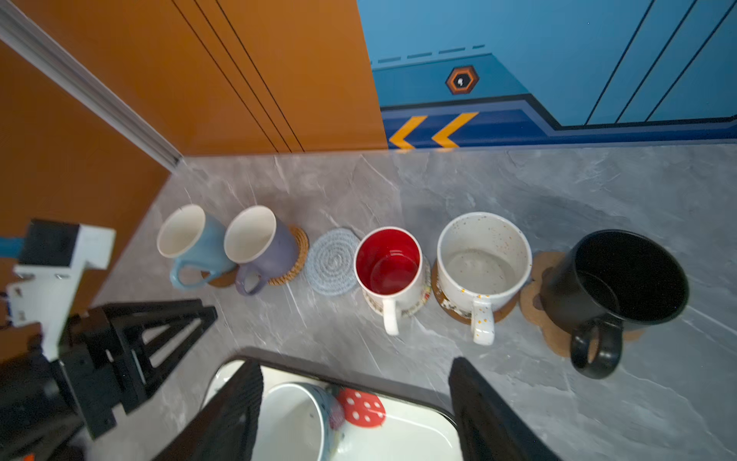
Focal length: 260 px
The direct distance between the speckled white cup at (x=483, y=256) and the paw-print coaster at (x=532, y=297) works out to 3 inches.
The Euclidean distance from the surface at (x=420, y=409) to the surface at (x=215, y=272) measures 15 inches.
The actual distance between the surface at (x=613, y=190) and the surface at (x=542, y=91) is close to 7 inches.
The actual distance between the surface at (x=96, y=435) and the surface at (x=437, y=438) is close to 12 inches.
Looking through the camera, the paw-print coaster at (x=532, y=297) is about 13 inches away.
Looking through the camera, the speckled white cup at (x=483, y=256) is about 14 inches away.
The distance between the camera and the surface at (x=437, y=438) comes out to 11 inches.
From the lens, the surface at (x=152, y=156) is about 27 inches away.
